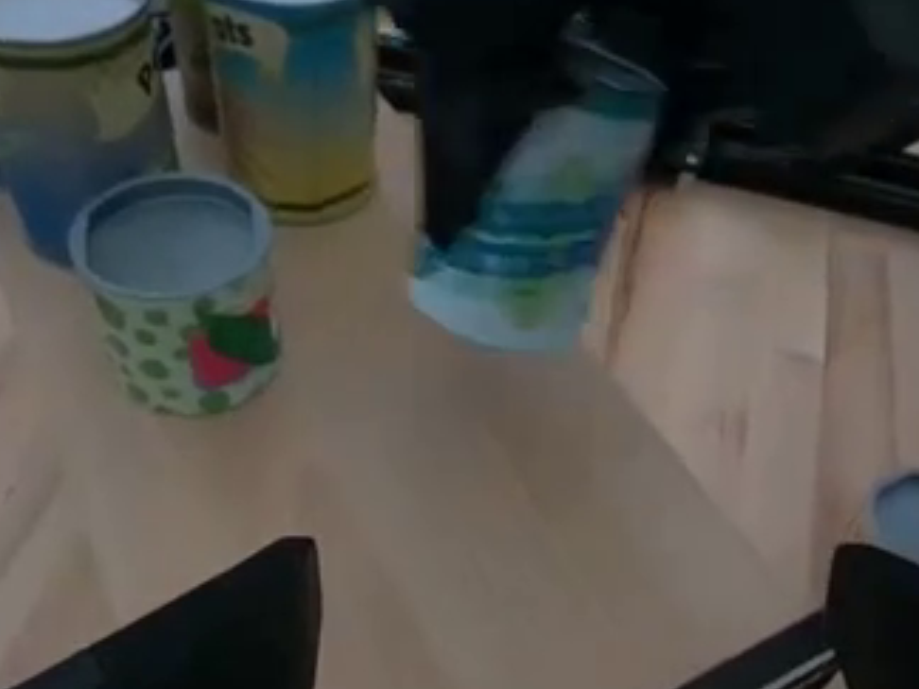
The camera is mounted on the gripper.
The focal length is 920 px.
Which side should I shove the grey-topped can at <174, 231> from, right or left, so it slides out of the frame across the more distant side edge? left
After mirroring the image left-to-right, would the tall can at <46, 4> sit to the left or right of the white-topped can at <293, 52>? right
Should I tell a person facing the camera to turn to their left from the tall can at <46, 4> to find the white-topped can at <293, 52>? yes
Which is safer from a crop that removes the top part of the photo, the grey-topped can at <174, 231> or the tall can at <46, 4>? the grey-topped can
If y counts upward from the bottom of the image, does min(y of the grey-topped can at <174, 231>, y of the white-topped can at <293, 52>) equal the y of the grey-topped can at <174, 231>? yes
